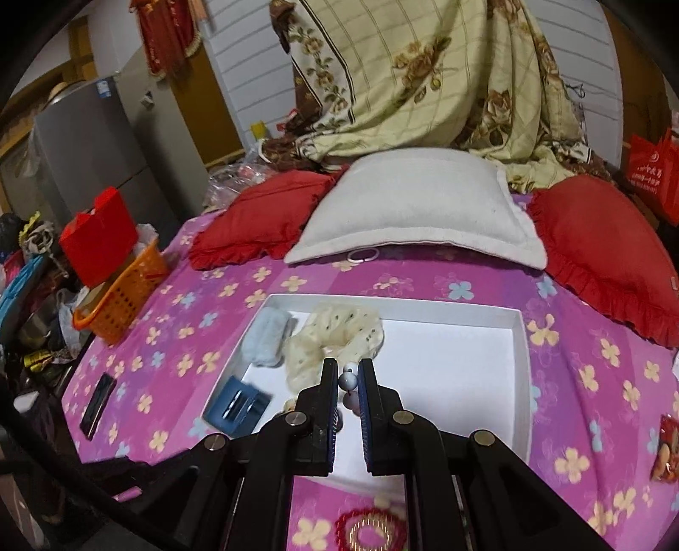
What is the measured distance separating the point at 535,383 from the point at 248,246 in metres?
0.548

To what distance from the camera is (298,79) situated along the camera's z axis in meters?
0.649

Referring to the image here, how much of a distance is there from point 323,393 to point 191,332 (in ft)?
1.364

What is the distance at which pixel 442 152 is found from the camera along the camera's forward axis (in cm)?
41.9

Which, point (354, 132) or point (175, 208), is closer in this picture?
point (354, 132)

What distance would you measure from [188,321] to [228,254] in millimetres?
177

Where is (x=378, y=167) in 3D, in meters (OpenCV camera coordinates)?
(0.066, -0.242, 0.427)

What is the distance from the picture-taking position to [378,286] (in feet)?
1.238

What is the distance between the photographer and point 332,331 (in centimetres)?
29.6

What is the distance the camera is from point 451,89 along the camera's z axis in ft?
1.656

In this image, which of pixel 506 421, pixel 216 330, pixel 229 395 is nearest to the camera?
pixel 506 421

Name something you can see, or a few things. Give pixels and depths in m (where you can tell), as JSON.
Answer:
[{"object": "red bead bracelet", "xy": [369, 530]}, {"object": "cream scrunchie", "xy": [335, 339], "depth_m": 0.290}, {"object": "pale bead necklace", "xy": [348, 382]}, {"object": "white pillow", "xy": [420, 211], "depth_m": 0.350}, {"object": "white tray", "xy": [521, 339], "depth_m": 0.231}, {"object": "phone", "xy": [98, 405]}]

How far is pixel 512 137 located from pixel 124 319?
4.011 feet

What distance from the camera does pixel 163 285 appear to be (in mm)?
554

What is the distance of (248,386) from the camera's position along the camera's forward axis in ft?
0.921

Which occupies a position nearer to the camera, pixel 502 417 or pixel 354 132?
pixel 502 417

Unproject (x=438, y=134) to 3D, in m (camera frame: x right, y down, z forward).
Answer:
(0.274, -0.472, 0.595)

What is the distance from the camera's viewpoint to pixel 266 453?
62 millimetres
